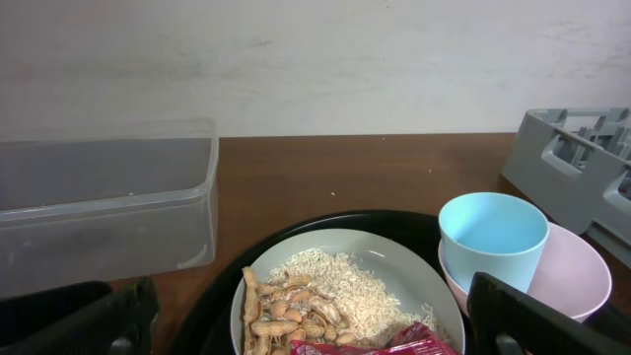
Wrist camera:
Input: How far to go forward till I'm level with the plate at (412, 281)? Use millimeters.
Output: ~155 millimeters
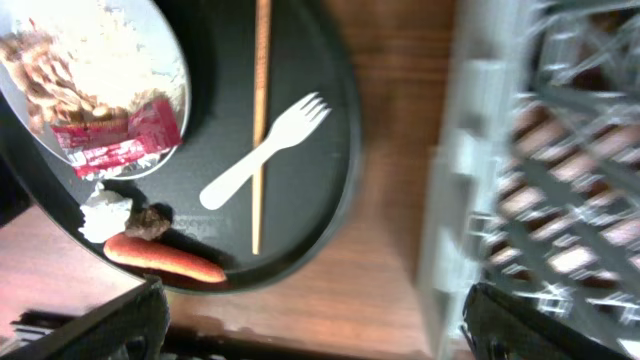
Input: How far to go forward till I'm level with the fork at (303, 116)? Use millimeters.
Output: ~196 millimeters
